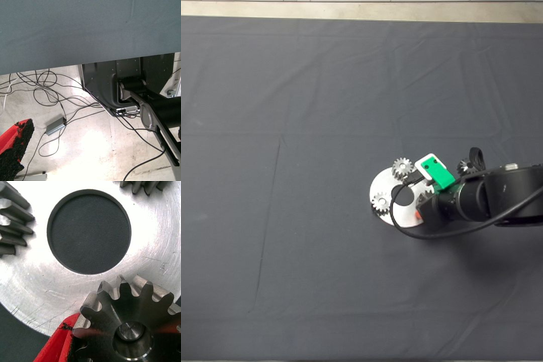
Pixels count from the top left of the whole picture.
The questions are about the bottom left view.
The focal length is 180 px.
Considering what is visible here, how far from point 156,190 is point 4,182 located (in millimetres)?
82

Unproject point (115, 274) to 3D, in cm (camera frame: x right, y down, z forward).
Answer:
(1.5, 0.2, 10.9)

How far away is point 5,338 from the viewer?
124 mm

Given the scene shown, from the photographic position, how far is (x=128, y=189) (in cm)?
10.4

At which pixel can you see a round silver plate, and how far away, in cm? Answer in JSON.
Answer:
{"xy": [166, 256], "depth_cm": 10.5}

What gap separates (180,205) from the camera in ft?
0.333

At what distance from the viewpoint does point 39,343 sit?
0.122 m

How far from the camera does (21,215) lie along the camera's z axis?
99mm

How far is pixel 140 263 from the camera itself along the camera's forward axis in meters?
0.107

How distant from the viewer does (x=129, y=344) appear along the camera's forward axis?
7.4 cm

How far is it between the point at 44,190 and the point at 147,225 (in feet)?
0.211

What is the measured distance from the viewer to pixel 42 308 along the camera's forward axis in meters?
0.114

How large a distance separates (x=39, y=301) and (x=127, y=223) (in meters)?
0.074

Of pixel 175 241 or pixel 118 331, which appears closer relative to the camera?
pixel 118 331

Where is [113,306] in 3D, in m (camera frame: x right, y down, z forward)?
(0.009, 0.014, 0.068)

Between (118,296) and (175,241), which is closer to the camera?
(118,296)

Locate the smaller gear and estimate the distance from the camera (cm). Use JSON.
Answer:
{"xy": [130, 340], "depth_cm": 7.5}

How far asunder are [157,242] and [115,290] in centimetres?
4.9
